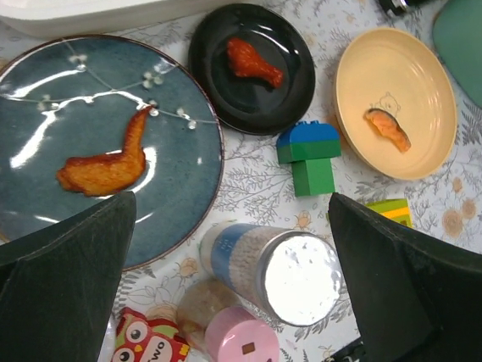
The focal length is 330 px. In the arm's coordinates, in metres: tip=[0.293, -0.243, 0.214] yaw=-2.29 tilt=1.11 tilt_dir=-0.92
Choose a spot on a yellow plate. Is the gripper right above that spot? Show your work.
Yellow plate: pixel (390, 73)
Spot straight below the gripper: (164, 215)
Offset right in the image ≈ 0.295 m
Offset up in the image ≈ 0.194 m
Image right, in the arm's axes = (cos(yaw), sin(yaw)) = (cos(-2.29), sin(-2.29)) = (-0.659, -0.752)
Image up, in the arm's axes = (-sin(yaw), cos(yaw)) = (0.752, -0.659)
Move = offset right * image right + offset up * image up = 0.295 * (-0.659, -0.752) + 0.194 * (0.752, -0.659) = (-0.049, -0.350) m
New position = tip + move = (0.293, -0.243) + (-0.049, -0.350) = (0.244, -0.593) m
Distance to move = sqrt((-0.049)^2 + (-0.350)^2) = 0.353 m
Lined up (within 0.02 m)? 0.353 >= 0.02, so no
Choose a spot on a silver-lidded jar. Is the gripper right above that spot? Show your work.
Silver-lidded jar: pixel (285, 270)
Spot straight below the gripper: (164, 215)
Offset right in the image ≈ 0.051 m
Offset up in the image ≈ -0.037 m
Image right, in the arm's axes = (cos(yaw), sin(yaw)) = (cos(-2.29), sin(-2.29)) = (-0.659, -0.752)
Image up, in the arm's axes = (-sin(yaw), cos(yaw)) = (0.752, -0.659)
Move = offset right * image right + offset up * image up = 0.051 * (-0.659, -0.752) + (-0.037) * (0.752, -0.659) = (-0.061, -0.014) m
New position = tip + move = (0.293, -0.243) + (-0.061, -0.014) = (0.232, -0.257) m
Distance to move = sqrt((-0.061)^2 + (-0.014)^2) = 0.063 m
Lined up (within 0.02 m)? 0.063 >= 0.02, so no
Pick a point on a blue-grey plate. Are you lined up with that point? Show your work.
Blue-grey plate: pixel (24, 139)
Spot straight below the gripper: (164, 215)
Offset right in the image ≈ -0.121 m
Offset up in the image ≈ 0.061 m
Image right, in the arm's axes = (cos(yaw), sin(yaw)) = (cos(-2.29), sin(-2.29)) = (-0.659, -0.752)
Image up, in the arm's axes = (-sin(yaw), cos(yaw)) = (0.752, -0.659)
Move = offset right * image right + offset up * image up = -0.121 * (-0.659, -0.752) + 0.061 * (0.752, -0.659) = (0.126, 0.051) m
New position = tip + move = (0.293, -0.243) + (0.126, 0.051) = (0.419, -0.192) m
Distance to move = sqrt(0.126^2 + 0.051^2) = 0.136 m
Lined up (within 0.02 m)? 0.136 >= 0.02, so no
